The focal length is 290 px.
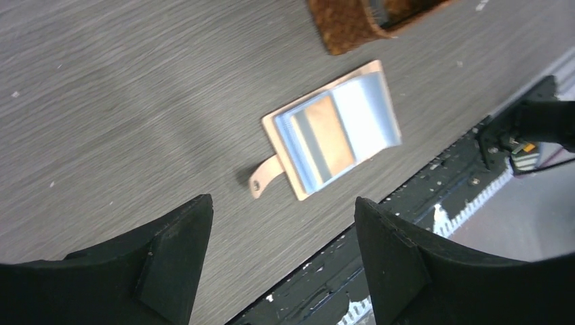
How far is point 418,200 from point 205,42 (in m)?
0.340

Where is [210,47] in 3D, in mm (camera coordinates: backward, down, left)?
(-271, -108, 71)

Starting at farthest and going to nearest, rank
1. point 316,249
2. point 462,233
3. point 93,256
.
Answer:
point 462,233
point 316,249
point 93,256

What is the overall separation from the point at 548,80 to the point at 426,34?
283mm

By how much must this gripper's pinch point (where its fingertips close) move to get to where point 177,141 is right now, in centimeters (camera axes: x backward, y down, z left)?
(-12.3, -3.9, 9.9)

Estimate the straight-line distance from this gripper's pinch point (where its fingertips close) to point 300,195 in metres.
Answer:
0.183

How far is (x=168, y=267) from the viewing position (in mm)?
94

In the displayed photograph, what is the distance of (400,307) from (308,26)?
0.287 m

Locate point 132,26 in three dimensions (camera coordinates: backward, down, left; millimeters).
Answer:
(-243, -115, 130)

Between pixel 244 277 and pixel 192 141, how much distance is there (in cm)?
16.0

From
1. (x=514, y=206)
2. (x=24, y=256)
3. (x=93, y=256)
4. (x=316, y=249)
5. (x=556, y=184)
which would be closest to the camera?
(x=93, y=256)

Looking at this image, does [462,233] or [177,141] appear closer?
[177,141]

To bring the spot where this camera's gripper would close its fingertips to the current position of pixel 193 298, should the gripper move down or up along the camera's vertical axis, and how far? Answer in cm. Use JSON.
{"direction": "down", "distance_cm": 3.8}

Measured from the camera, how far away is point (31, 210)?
0.772 feet

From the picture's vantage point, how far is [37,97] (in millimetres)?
226

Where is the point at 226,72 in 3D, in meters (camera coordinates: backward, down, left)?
(-0.280, -0.087, 0.058)

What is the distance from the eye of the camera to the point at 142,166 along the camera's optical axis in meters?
0.264

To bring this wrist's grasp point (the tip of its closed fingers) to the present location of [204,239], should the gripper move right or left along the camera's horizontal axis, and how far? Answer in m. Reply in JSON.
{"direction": "left", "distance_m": 0.035}

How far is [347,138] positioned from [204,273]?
214 mm

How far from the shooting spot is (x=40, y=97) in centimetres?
22.6

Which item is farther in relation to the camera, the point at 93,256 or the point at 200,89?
the point at 200,89

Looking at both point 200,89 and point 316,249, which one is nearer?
point 200,89

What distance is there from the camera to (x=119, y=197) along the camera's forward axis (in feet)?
0.853

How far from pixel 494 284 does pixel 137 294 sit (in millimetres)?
79

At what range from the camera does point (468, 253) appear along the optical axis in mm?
73

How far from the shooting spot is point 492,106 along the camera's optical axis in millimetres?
448

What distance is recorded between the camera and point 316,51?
0.314m
